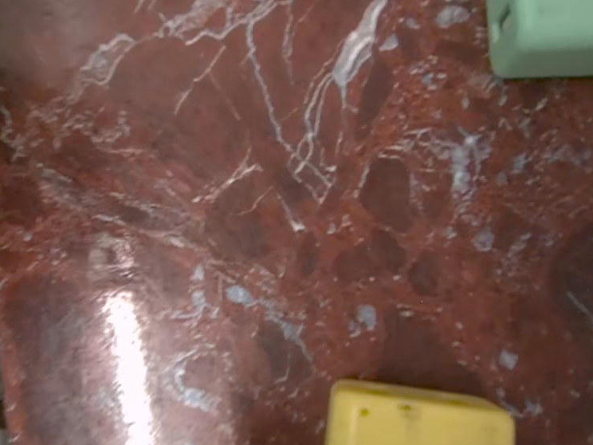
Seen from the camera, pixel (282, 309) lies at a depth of six inches.
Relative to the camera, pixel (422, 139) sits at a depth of six inches.
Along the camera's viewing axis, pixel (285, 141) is six inches out.
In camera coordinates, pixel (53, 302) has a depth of six inches.
